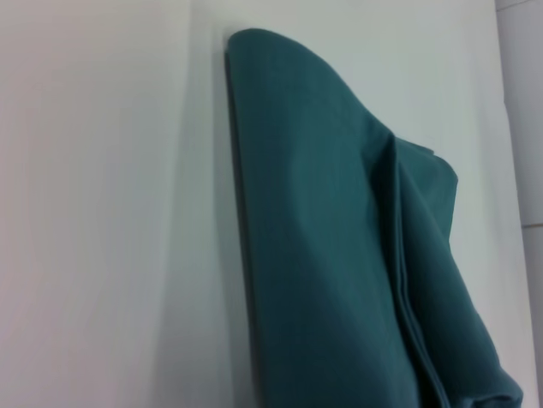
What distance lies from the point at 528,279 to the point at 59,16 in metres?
0.844

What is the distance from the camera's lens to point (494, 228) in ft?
2.153

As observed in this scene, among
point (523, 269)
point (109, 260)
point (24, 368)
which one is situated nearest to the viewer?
point (24, 368)

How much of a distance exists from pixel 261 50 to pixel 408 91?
0.236m

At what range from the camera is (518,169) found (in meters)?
0.862

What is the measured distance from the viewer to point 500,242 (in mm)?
678

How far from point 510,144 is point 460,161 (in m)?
0.344

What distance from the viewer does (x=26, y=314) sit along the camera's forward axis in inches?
5.37

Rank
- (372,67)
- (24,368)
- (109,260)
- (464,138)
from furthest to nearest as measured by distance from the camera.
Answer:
(464,138), (372,67), (109,260), (24,368)

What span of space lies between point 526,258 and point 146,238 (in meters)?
0.808

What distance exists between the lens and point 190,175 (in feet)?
0.643

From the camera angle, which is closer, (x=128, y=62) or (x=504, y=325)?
(x=128, y=62)

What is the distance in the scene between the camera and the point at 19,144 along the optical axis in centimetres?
14.2

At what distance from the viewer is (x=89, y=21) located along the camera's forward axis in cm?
16.8

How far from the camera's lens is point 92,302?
15.3cm

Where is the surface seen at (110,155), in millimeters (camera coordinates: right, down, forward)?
(-51, -15, 167)

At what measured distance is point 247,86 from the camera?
223mm

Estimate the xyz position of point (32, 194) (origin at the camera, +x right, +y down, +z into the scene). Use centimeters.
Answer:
(-6.5, -0.3, 14.3)

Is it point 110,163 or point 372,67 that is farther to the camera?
point 372,67

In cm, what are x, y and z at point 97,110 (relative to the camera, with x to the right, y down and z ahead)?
(-5.5, -3.0, 16.5)

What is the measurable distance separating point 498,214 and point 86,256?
0.641 m

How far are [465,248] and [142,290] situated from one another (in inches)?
16.69

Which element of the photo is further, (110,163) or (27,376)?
(110,163)
